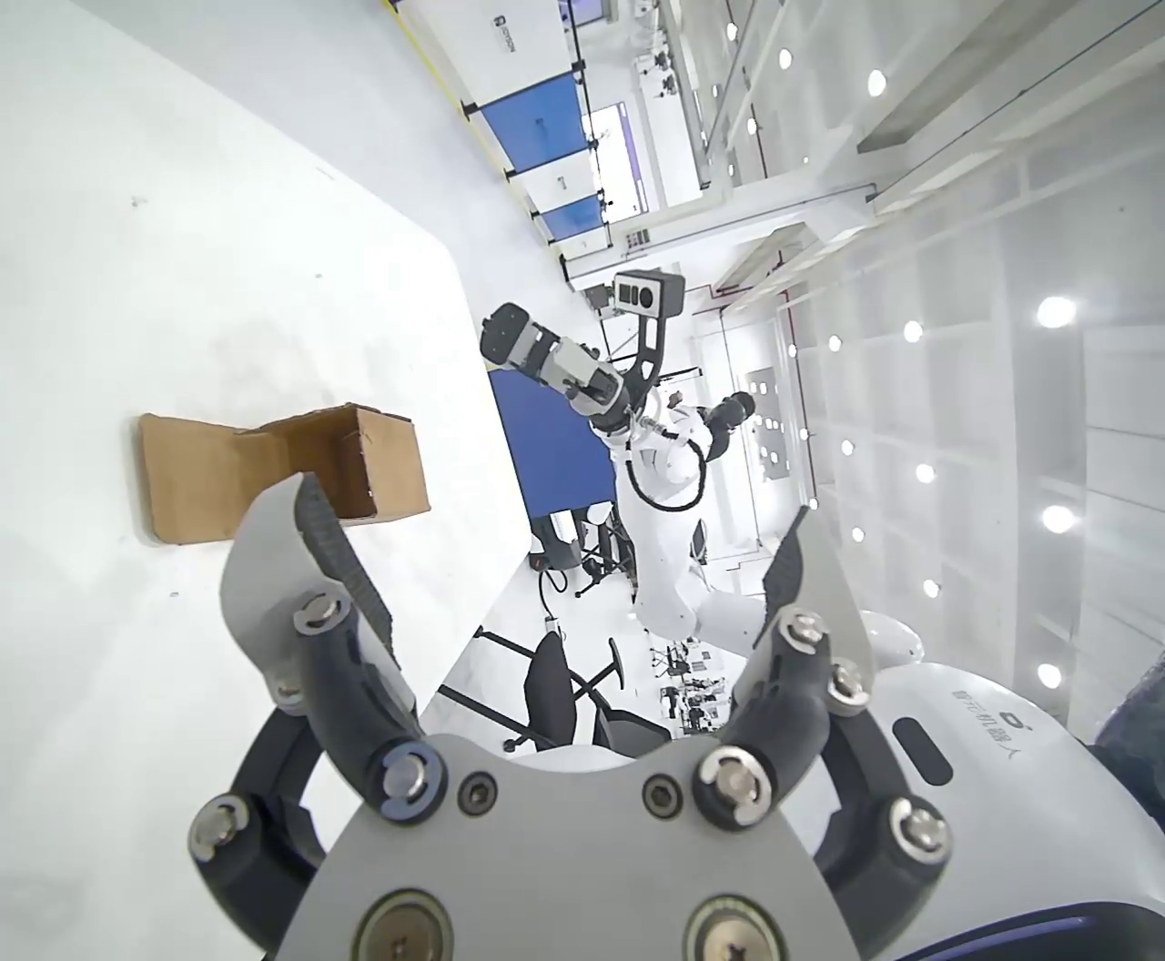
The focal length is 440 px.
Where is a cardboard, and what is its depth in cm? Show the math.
Location: (204, 471)
Edge pixels: (147, 481), (418, 450)
Apparent size = sqrt((418 - 147)^2 + (481 - 450)^2) = 273 px
Real size ≈ 18.0 cm
Depth = focal length * real size / apparent size = 440 * 18.0 / 273 = 29.0 cm
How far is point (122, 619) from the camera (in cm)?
21.3
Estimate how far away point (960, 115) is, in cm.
316.1
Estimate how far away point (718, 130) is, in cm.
532.1
